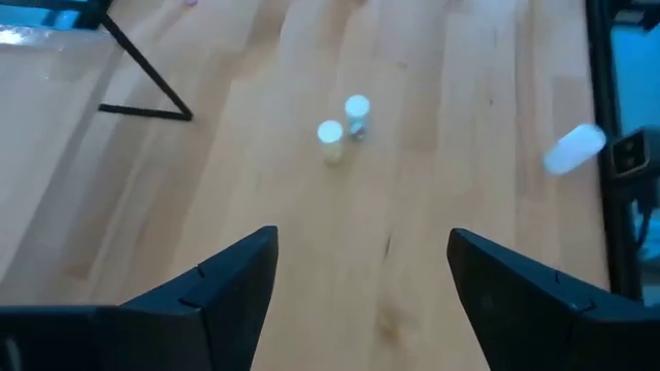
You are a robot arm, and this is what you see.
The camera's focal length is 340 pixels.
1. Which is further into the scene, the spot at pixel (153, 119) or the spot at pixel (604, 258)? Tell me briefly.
The more distant is the spot at pixel (153, 119).
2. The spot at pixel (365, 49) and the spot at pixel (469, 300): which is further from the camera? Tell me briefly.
It would be the spot at pixel (365, 49).
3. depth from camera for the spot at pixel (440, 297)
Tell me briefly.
The spot at pixel (440, 297) sits about 35.4 cm away.
